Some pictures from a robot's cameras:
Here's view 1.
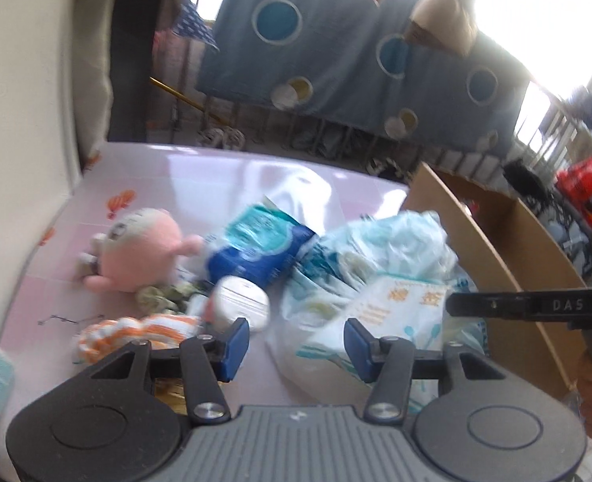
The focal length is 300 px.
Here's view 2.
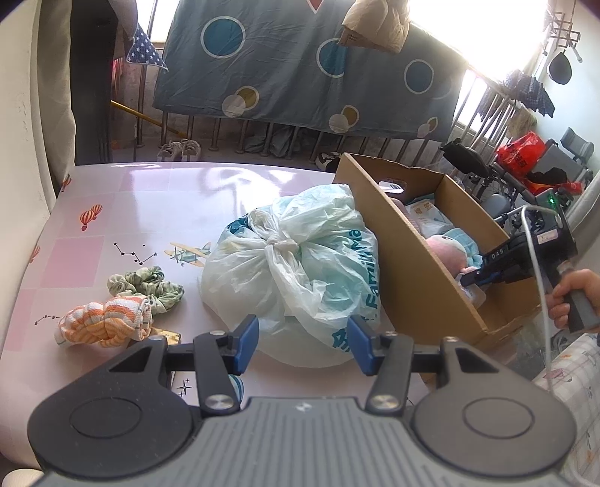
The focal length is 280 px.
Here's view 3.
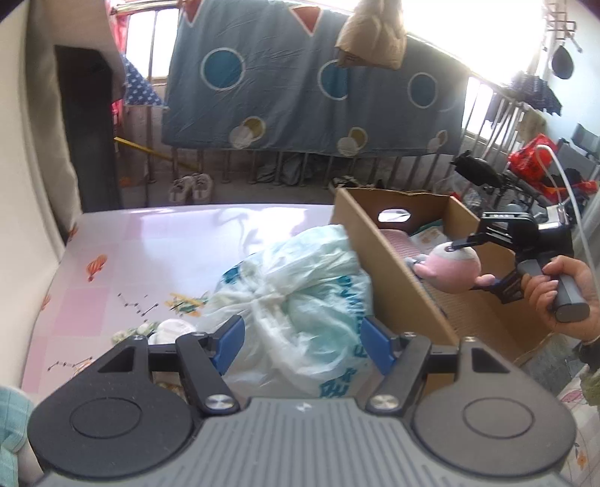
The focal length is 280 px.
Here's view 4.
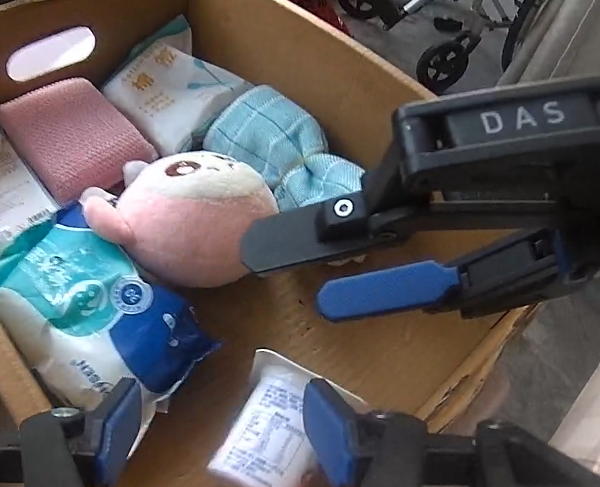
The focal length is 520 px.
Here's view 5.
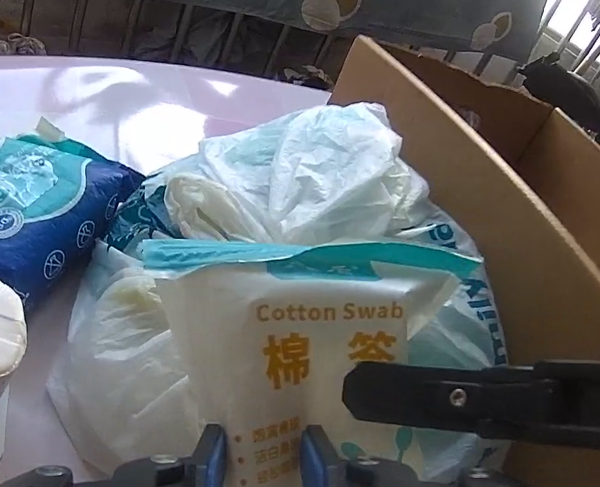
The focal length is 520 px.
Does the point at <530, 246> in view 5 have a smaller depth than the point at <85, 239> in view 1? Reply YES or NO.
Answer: YES
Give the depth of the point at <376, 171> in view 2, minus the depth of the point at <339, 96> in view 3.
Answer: -2.6 feet
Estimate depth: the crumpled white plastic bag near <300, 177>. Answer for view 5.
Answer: about 0.8 feet
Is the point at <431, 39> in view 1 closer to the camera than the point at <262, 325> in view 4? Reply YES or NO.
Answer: NO
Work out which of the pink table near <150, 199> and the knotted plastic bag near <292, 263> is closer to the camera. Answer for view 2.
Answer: the knotted plastic bag
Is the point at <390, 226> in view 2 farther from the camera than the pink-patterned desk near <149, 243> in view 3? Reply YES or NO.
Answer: NO
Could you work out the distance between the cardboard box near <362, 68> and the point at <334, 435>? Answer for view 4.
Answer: about 0.9 feet
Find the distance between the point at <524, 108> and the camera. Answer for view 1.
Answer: about 4.3 feet
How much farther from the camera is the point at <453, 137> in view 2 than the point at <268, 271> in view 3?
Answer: 4.4 feet
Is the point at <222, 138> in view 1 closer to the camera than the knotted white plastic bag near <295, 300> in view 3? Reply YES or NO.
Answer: NO
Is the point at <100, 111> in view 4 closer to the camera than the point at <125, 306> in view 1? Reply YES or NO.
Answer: NO
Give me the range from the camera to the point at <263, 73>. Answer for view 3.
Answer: about 3.8 feet
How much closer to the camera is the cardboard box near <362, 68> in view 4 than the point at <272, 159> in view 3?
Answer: 4.1 feet
